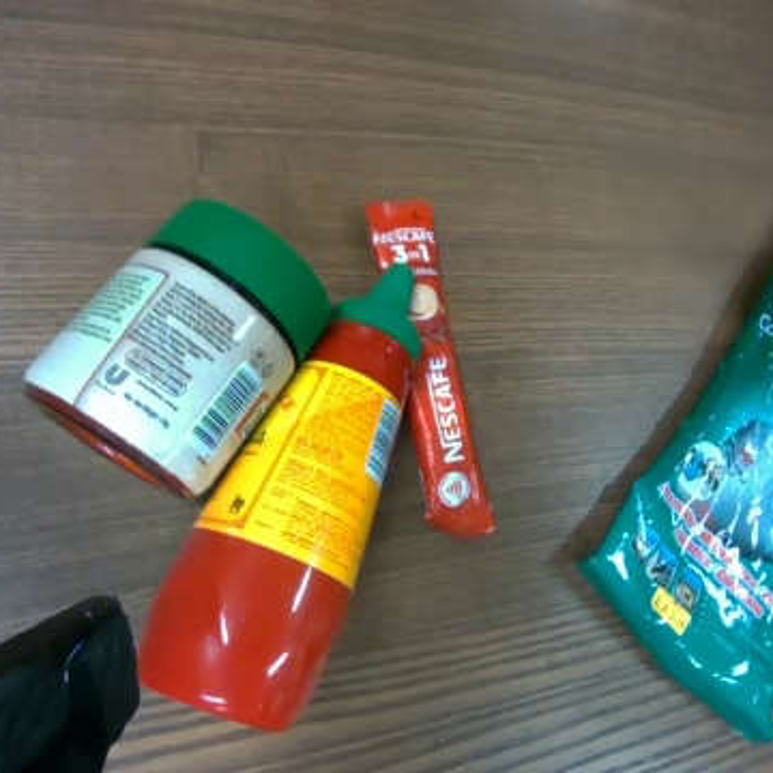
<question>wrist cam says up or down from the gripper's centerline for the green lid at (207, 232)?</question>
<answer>up</answer>
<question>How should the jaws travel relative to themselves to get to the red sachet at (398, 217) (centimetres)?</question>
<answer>3.2 centimeters left, 0.3 centimeters up and 24.7 centimeters forward</answer>
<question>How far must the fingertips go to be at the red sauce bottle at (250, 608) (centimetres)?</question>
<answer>approx. 13.6 centimeters</answer>
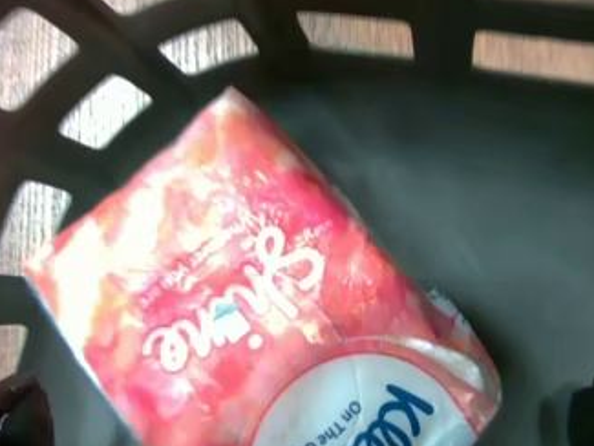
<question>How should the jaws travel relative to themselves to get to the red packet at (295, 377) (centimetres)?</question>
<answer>0.3 centimeters left, 0.3 centimeters up and 0.3 centimeters forward</answer>
